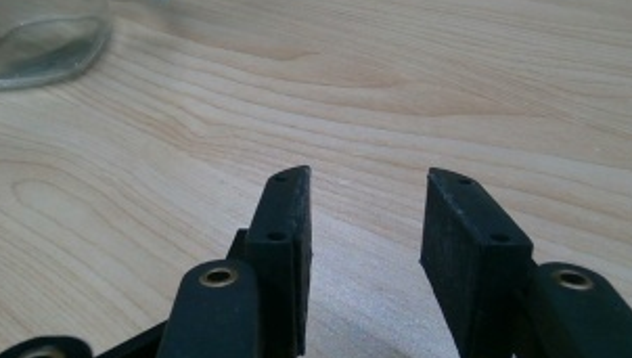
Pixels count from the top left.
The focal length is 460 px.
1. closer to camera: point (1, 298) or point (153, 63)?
Point (1, 298).
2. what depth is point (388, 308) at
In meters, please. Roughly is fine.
About 0.14 meters.
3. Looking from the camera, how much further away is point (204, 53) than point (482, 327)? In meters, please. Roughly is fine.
About 0.17 meters.
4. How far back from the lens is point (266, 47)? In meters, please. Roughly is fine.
About 0.24 meters.
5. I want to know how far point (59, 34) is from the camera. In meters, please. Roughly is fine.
About 0.25 meters.
